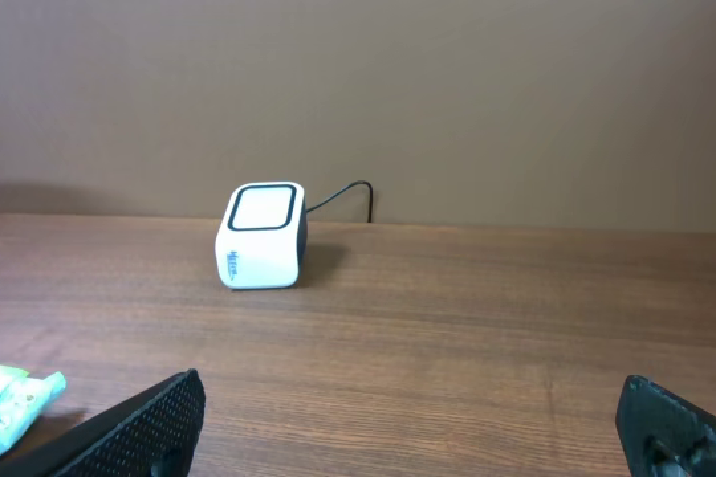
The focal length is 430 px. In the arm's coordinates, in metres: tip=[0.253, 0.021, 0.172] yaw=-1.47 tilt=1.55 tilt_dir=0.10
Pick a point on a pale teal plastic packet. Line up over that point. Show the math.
Pale teal plastic packet: pixel (21, 395)
Where the gripper would land: below the image
Error right in the image ≈ -0.281 m
Error up in the image ≈ 0.153 m
Image right, in the arm's axes = (cos(yaw), sin(yaw)) = (cos(-1.47), sin(-1.47)) = (0.101, -0.995)
Image up, in the arm's axes = (-sin(yaw), cos(yaw)) = (0.995, 0.101)
Move = error right × image right + error up × image up = -0.281 × (0.101, -0.995) + 0.153 × (0.995, 0.101) = (0.124, 0.295) m
New position = tip + move = (0.253, 0.021) + (0.124, 0.295) = (0.377, 0.316) m
Length of the move = √(0.124² + 0.295²) = 0.320 m
Lined up already (within 0.02 m)? 0.320 ≥ 0.02, so no
